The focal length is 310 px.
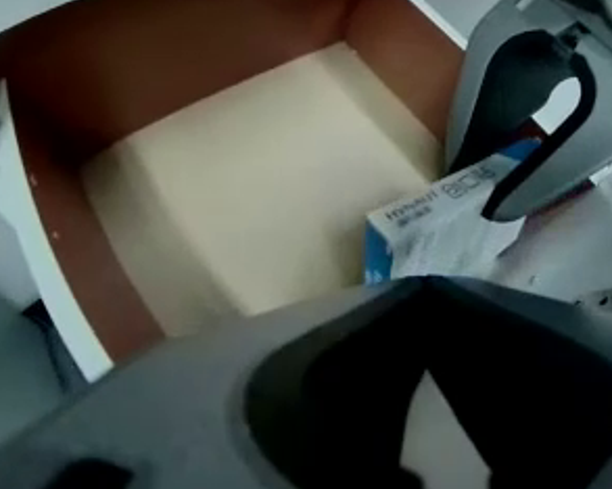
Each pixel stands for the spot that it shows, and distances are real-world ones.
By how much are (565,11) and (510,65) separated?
4.7 cm

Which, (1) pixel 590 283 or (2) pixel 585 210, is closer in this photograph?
(1) pixel 590 283

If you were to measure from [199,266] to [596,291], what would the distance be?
0.793 feet

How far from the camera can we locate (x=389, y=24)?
0.232m

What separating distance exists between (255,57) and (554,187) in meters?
0.252

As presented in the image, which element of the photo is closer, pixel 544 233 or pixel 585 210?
pixel 585 210

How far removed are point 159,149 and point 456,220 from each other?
0.224 m

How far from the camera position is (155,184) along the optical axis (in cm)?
24.3

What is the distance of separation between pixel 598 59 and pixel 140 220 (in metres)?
0.290

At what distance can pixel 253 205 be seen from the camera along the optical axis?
0.253 metres

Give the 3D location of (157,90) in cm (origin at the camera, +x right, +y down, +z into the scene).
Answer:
(-11.8, -10.5, 22.3)

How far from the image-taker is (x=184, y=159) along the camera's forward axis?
0.250 m

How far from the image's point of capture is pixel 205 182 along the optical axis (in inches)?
9.84

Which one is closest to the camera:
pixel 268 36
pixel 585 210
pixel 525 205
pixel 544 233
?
pixel 525 205

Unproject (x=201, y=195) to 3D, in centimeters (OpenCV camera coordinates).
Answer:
(-7.9, -3.4, 24.8)

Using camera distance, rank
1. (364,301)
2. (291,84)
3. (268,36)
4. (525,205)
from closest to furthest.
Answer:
1. (364,301)
2. (525,205)
3. (268,36)
4. (291,84)

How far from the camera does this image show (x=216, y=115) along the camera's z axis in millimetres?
260

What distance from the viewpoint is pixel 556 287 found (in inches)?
5.92

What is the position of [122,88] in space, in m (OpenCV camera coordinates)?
(-0.134, -0.095, 0.202)

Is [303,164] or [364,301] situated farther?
[303,164]

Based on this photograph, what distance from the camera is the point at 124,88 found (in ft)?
0.665

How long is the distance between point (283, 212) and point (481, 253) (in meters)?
0.150

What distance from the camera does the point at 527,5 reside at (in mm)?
91
